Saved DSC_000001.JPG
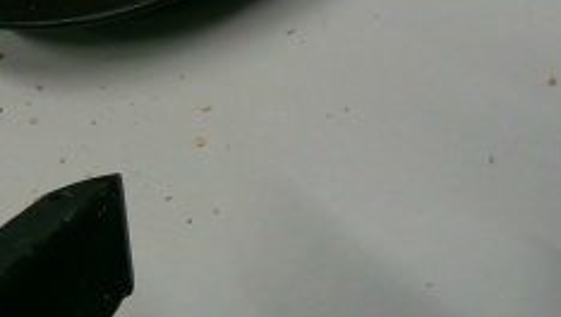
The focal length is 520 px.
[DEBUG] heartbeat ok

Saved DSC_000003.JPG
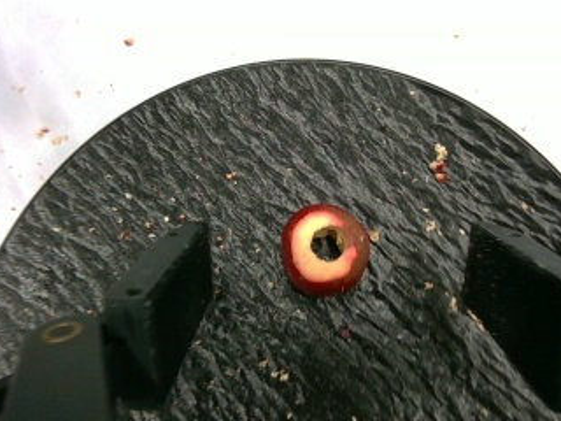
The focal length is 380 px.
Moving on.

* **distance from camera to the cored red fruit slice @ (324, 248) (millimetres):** 120
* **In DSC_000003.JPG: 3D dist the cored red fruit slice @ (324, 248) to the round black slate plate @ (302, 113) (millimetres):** 51
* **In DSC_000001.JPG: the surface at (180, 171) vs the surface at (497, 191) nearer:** surface at (497, 191)
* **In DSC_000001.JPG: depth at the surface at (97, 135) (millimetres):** 174
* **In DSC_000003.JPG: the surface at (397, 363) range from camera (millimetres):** 123
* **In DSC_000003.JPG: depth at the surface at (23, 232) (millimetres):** 133
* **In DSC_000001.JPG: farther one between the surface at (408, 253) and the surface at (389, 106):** surface at (389, 106)
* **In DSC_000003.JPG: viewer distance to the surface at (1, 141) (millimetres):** 169
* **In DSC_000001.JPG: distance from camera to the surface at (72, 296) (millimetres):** 76
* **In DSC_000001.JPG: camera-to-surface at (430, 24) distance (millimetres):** 161
